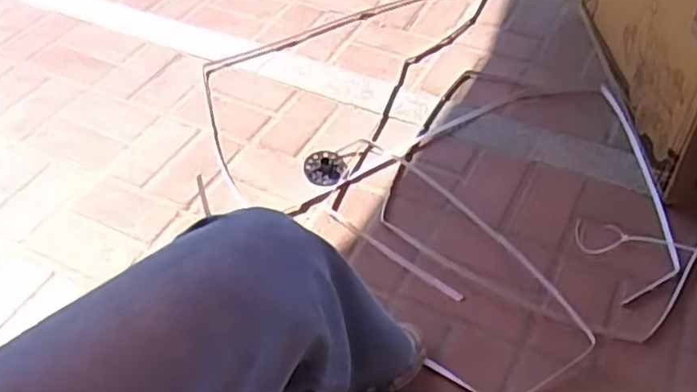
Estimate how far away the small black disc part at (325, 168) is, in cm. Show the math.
Edge pixels: (303, 168), (347, 168)
Real size ≈ 8.2 cm
Size in the image = 347 - 303 = 44 px
Focal length ≈ 640 px
Distance from the camera = focal length · real size / size in the image = 640 · 8.2 / 44 = 119.3 cm
